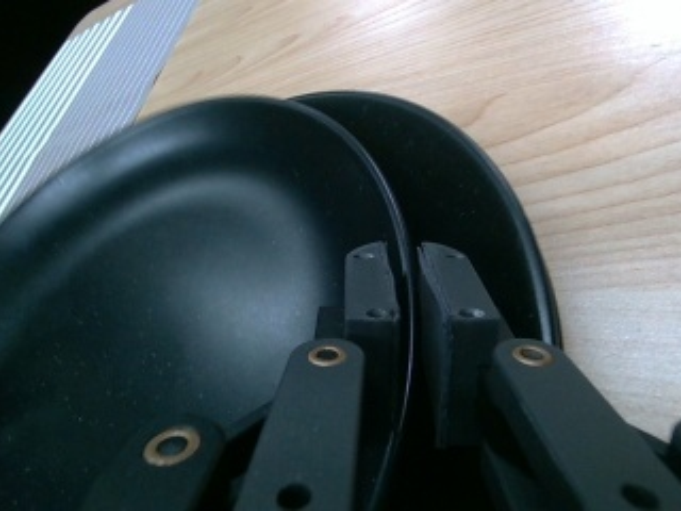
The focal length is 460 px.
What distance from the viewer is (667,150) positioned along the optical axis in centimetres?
13.5

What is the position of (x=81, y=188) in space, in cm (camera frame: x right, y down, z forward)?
(-11.5, -3.0, 21.2)

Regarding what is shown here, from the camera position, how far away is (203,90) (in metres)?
0.33

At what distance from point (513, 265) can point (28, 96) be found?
0.68 meters

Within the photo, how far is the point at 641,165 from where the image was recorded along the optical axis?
137mm

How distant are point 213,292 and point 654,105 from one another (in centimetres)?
16.6

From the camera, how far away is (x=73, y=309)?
0.20 meters

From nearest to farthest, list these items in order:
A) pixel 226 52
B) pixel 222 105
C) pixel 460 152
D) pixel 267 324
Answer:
pixel 460 152, pixel 267 324, pixel 222 105, pixel 226 52

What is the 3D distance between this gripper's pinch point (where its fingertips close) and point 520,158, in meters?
0.08

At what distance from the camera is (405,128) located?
133 mm

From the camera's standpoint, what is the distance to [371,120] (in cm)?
15.0

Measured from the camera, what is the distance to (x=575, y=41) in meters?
0.17

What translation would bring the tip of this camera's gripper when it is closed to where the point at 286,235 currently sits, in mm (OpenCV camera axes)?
(-34, -14, 59)

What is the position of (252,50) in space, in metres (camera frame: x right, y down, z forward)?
(-0.060, -0.142, 0.321)

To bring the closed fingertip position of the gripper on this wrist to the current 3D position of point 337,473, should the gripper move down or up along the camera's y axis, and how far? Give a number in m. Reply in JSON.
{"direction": "down", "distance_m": 0.017}

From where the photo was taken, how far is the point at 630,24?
16.4 centimetres

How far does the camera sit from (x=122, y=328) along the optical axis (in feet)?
0.62

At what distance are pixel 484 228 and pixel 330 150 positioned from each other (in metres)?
0.07

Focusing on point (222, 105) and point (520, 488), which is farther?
point (222, 105)

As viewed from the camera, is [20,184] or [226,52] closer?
[226,52]

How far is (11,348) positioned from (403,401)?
191mm

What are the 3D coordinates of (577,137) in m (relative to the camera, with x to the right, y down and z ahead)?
(0.082, -0.041, 0.154)

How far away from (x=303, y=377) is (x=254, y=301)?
10.6cm

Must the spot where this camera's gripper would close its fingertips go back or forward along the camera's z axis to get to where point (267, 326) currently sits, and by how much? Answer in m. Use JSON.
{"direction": "forward", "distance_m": 0.048}

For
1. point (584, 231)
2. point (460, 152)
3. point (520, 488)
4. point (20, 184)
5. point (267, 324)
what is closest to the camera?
point (520, 488)

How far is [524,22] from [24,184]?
1.441 ft

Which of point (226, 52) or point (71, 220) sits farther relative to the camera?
point (226, 52)
